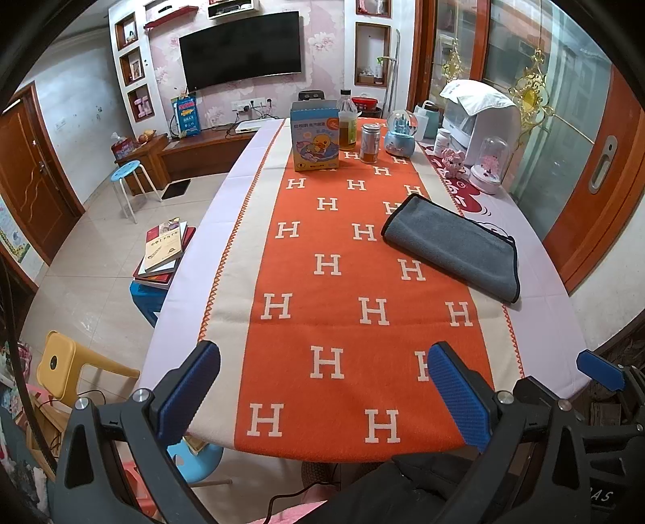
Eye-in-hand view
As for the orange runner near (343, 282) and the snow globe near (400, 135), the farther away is the snow globe.
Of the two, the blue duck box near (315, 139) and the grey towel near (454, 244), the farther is the blue duck box.
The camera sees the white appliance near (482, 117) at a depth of 53 cm.
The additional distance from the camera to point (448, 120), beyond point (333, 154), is 9 cm.
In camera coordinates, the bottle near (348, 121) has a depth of 64 cm.
